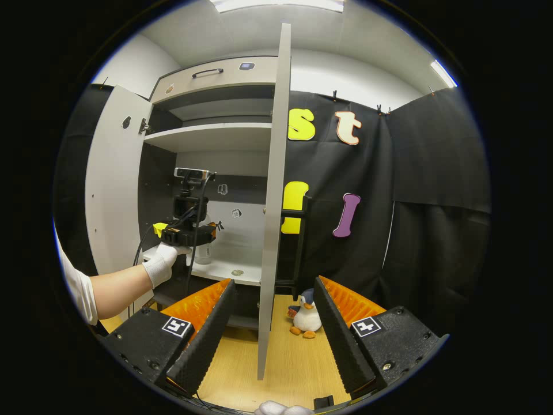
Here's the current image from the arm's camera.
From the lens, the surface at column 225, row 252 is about 628 millimetres away.
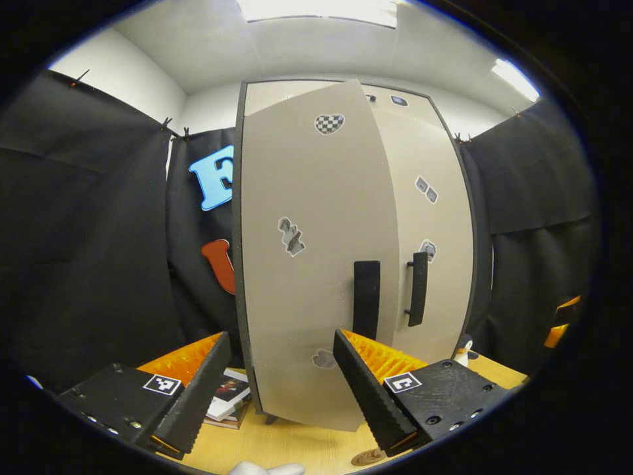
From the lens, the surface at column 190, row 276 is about 839 millimetres away.
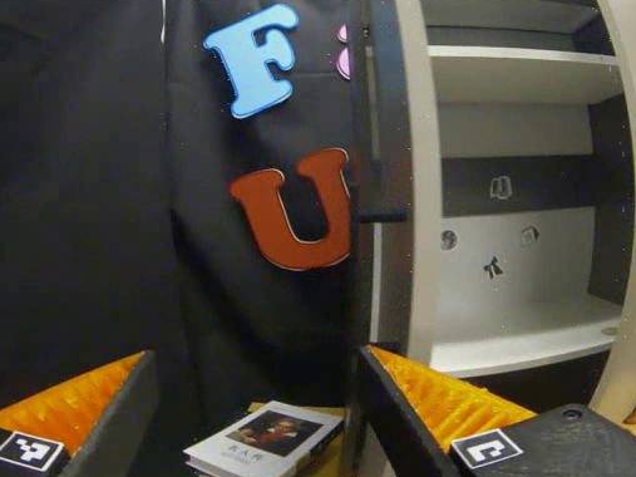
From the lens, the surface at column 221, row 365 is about 1109 millimetres away.
